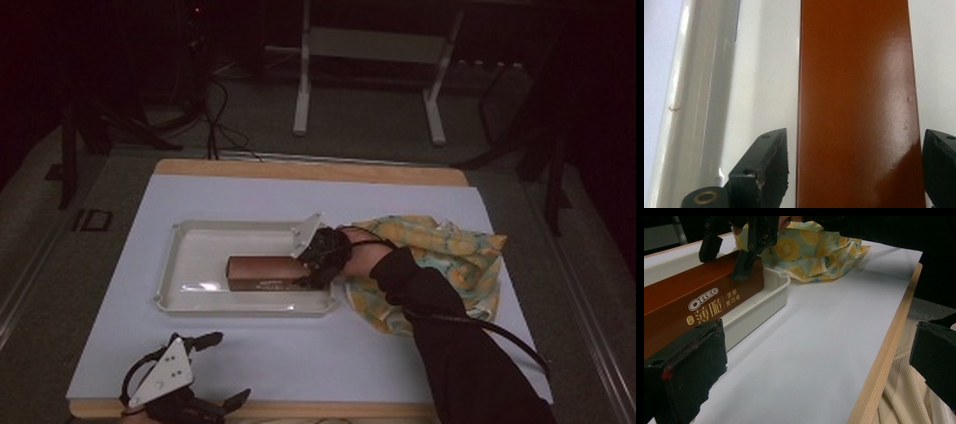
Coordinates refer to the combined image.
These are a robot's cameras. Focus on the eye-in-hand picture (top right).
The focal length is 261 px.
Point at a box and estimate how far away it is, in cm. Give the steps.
Pixel: (857, 142)
Endpoints: (798, 137), (919, 137)
Size in the image = 919 - 798 = 121 px
Physical size ≈ 4.1 cm
Depth = focal length × physical size / size in the image = 261 × 4.1 / 121 = 8.8 cm
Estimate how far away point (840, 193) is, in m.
0.083
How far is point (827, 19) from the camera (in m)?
0.094
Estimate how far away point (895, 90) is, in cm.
9.0
